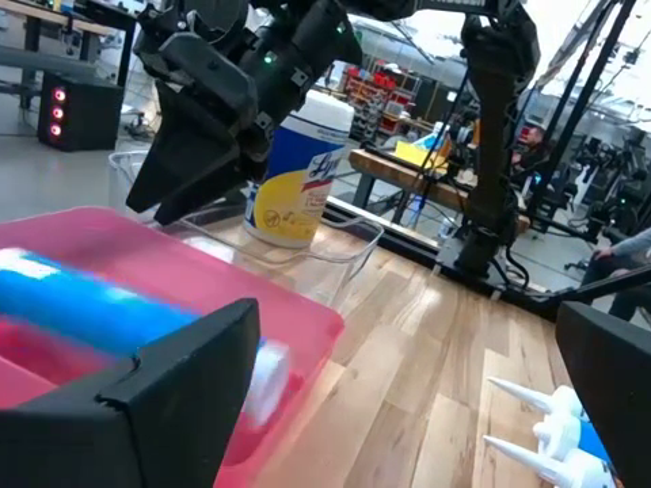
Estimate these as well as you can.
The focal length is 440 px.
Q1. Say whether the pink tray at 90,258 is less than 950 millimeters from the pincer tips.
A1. yes

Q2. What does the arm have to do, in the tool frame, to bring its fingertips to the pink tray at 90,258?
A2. left by 271 millimeters, down by 87 millimeters and forward by 267 millimeters

